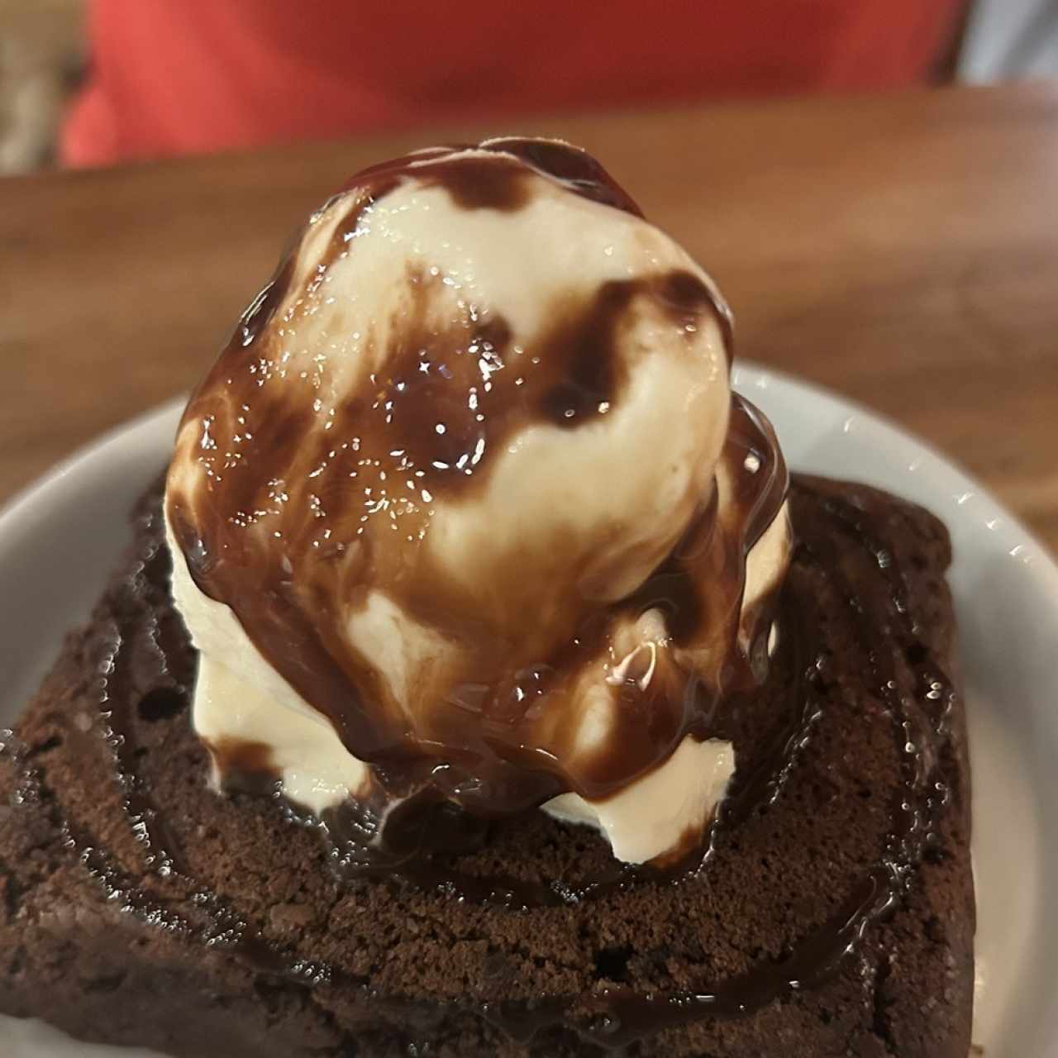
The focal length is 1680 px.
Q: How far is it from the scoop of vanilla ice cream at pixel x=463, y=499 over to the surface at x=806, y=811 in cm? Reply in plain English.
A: Around 6.6cm, point to point.
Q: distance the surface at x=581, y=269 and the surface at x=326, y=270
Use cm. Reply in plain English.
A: About 2.8cm, straight-line.
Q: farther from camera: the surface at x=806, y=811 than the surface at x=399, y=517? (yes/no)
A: yes
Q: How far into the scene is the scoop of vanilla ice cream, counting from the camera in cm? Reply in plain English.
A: About 17.3cm.
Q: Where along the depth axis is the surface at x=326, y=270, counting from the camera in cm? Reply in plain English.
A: Somewhere near 18.3cm.
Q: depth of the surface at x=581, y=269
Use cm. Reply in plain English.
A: The depth is 17.6cm.
